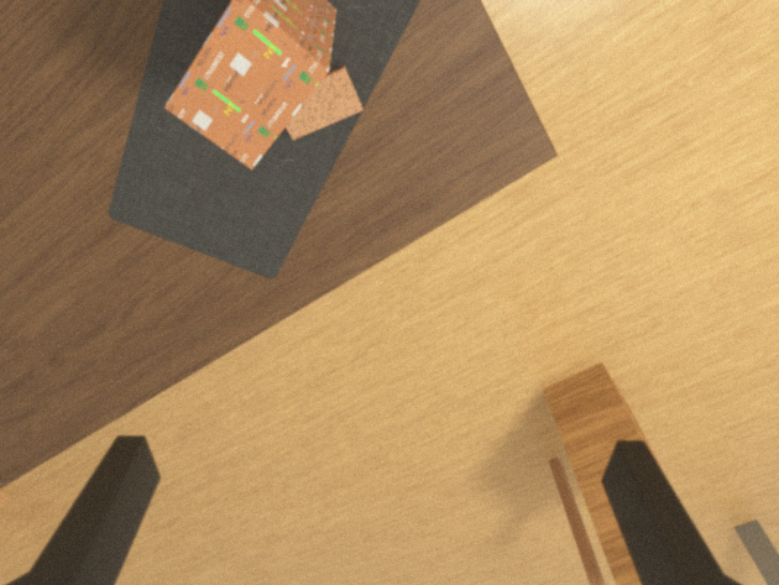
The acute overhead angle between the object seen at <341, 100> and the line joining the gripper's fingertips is 23°.
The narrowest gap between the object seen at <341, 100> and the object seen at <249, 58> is 0.4 inches.
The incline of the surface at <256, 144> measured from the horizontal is 0°.
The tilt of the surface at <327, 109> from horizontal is 0°.
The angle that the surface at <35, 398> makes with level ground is 0°.
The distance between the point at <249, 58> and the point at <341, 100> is 10.0 inches.
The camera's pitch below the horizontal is 51°.
